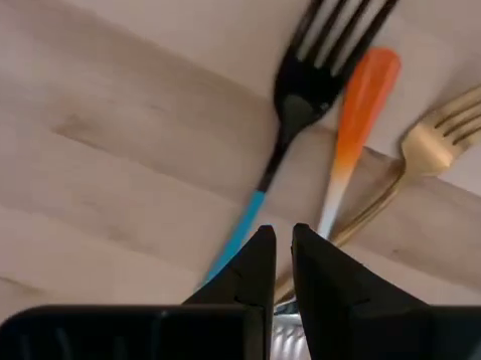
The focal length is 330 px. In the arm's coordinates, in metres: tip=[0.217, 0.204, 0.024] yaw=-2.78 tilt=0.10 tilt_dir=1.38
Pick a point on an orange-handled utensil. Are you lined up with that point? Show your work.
Orange-handled utensil: at (356, 104)
Spot straight below the gripper: (284, 191)
Error right in the picture ~ 0.025 m
Error up in the picture ~ 0.038 m
Picture right, in the arm's axes = (cos(yaw), sin(yaw)) = (cos(-2.78), sin(-2.78)) = (-0.935, -0.354)
Picture up, in the arm's axes = (-sin(yaw), cos(yaw)) = (0.354, -0.935)
Move = error right * picture right + error up * picture up = 0.025 * (-0.935, -0.354) + 0.038 * (0.354, -0.935) = (-0.010, -0.044) m
Goal = tip + move = (0.217, 0.204) + (-0.010, -0.044) = (0.207, 0.160) m
Distance to move = sqrt((-0.010)**2 + (-0.044)**2) = 0.045 m
Lined up (within 0.02 m)? 0.045 >= 0.02, so no
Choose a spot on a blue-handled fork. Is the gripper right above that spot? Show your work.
Blue-handled fork: at (284, 129)
Spot straight below the gripper: (284, 191)
Error right in the picture ~ -0.001 m
Error up in the picture ~ 0.027 m
Picture right, in the arm's axes = (cos(yaw), sin(yaw)) = (cos(-2.78), sin(-2.78)) = (-0.935, -0.354)
Picture up, in the arm's axes = (-sin(yaw), cos(yaw)) = (0.354, -0.935)
Move = error right * picture right + error up * picture up = -0.001 * (-0.935, -0.354) + 0.027 * (0.354, -0.935) = (0.010, -0.025) m
Goal = tip + move = (0.217, 0.204) + (0.010, -0.025) = (0.227, 0.179) m
Distance to move = sqrt(0.010**2 + (-0.025)**2) = 0.027 m
Lined up (within 0.02 m)? 0.027 >= 0.02, so no
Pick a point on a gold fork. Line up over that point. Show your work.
Gold fork: at (459, 125)
Spot straight below the gripper: (284, 191)
Error right in the picture ~ 0.065 m
Error up in the picture ~ 0.030 m
Picture right, in the arm's axes = (cos(yaw), sin(yaw)) = (cos(-2.78), sin(-2.78)) = (-0.935, -0.354)
Picture up, in the arm's axes = (-sin(yaw), cos(yaw)) = (0.354, -0.935)
Move = error right * picture right + error up * picture up = 0.065 * (-0.935, -0.354) + 0.030 * (0.354, -0.935) = (-0.050, -0.051) m
Goal = tip + move = (0.217, 0.204) + (-0.050, -0.051) = (0.167, 0.153) m
Distance to move = sqrt((-0.050)**2 + (-0.051)**2) = 0.071 m
Lined up before moving (within 0.02 m)? 0.071 >= 0.02, so no
